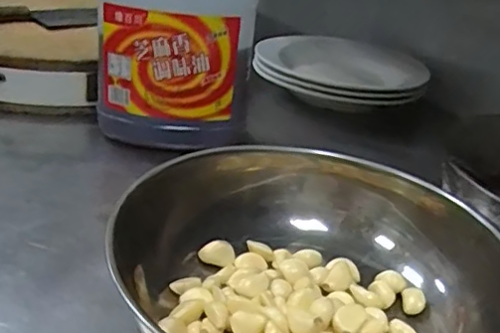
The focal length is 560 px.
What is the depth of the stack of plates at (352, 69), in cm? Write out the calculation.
Opposite edges: (252, 56), (425, 91)
Actual size ≈ 30.9 cm
Size in the image = √((425 - 252)² + (91 - 56)²) = 177 px
Distance = focal length · actual size / size in the image = 560 · 30.9 / 177 = 97.8 cm
